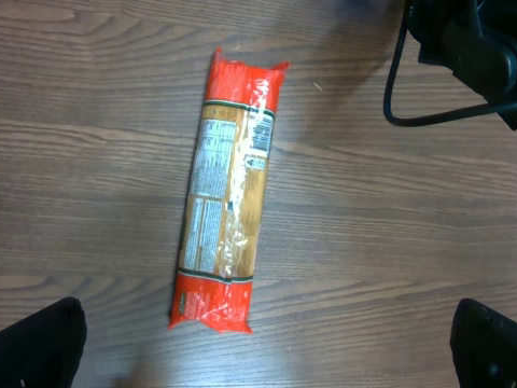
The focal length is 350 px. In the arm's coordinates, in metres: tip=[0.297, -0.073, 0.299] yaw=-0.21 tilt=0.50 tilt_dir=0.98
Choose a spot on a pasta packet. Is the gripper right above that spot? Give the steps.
Pasta packet: pixel (212, 296)
Spot straight below the gripper: (209, 229)
Gap right in the image ~ 0.004 m
Gap up in the image ~ -0.069 m
Image right, in the arm's axes = (cos(yaw), sin(yaw)) = (cos(-0.21), sin(-0.21)) = (0.978, -0.208)
Image up, in the arm's axes = (-sin(yaw), cos(yaw)) = (0.208, 0.978)
Move = gap right * image right + gap up * image up = 0.004 * (0.978, -0.208) + (-0.069) * (0.208, 0.978) = (-0.010, -0.068) m
Target = tip + move = (0.297, -0.073) + (-0.010, -0.068) = (0.287, -0.141) m
Length of the move = sqrt((-0.010)**2 + (-0.068)**2) = 0.069 m
Lined up (within 0.02 m)? 0.069 >= 0.02, so no
